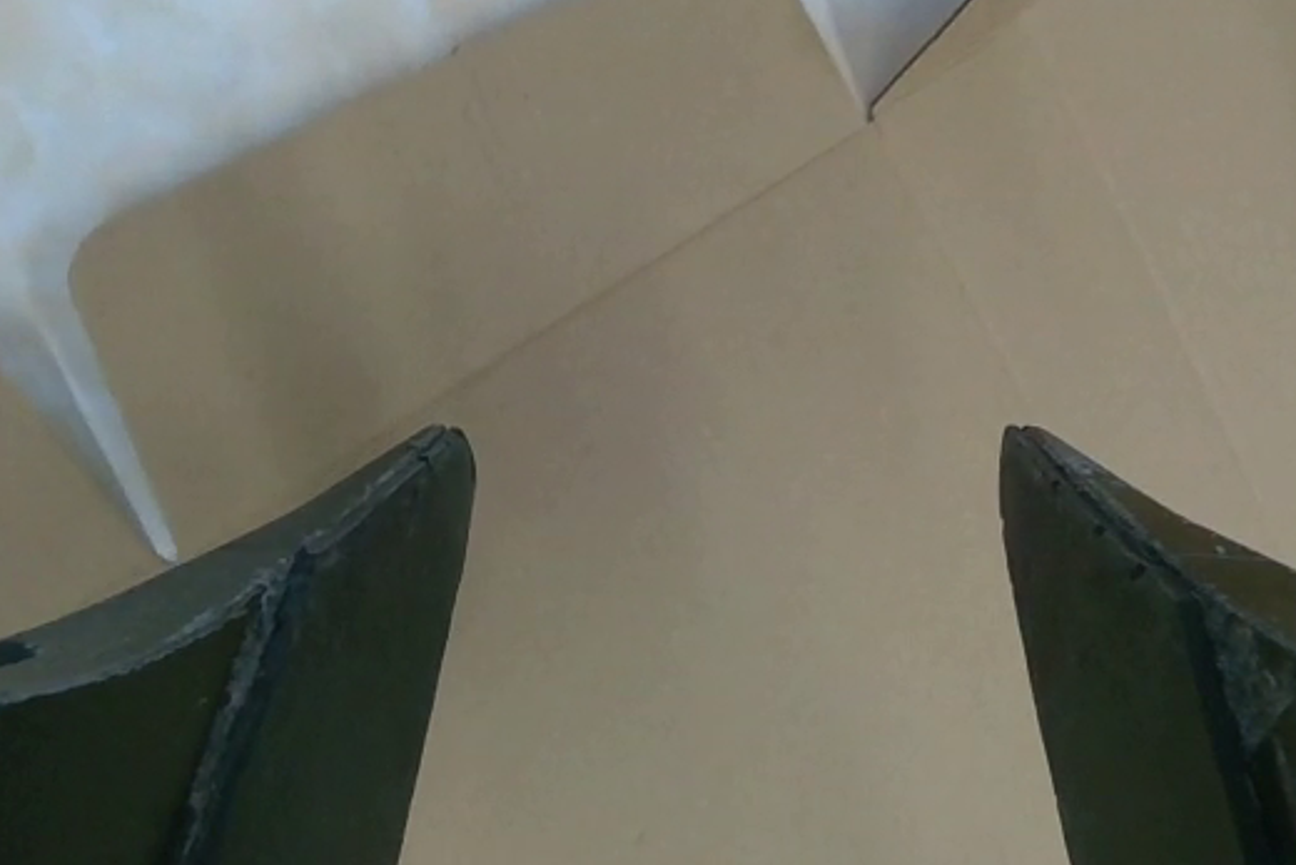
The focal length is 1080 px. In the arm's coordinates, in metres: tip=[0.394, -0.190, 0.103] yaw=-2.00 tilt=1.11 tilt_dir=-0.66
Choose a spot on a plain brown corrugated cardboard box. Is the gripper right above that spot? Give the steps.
Plain brown corrugated cardboard box: pixel (1239, 218)
Where the gripper would land: (563, 478)
Error right in the image ≈ 0.213 m
Error up in the image ≈ 0.084 m
Image right, in the arm's axes = (cos(yaw), sin(yaw)) = (cos(-2.00), sin(-2.00)) = (-0.416, -0.909)
Image up, in the arm's axes = (-sin(yaw), cos(yaw)) = (0.909, -0.416)
Move = error right × image right + error up × image up = 0.213 × (-0.416, -0.909) + 0.084 × (0.909, -0.416) = (-0.012, -0.229) m
New position = tip + move = (0.394, -0.190) + (-0.012, -0.229) = (0.382, -0.419) m
Distance to move = √((-0.012)² + (-0.229)²) = 0.229 m
Lined up (within 0.02 m)? 0.229 ≥ 0.02, so no
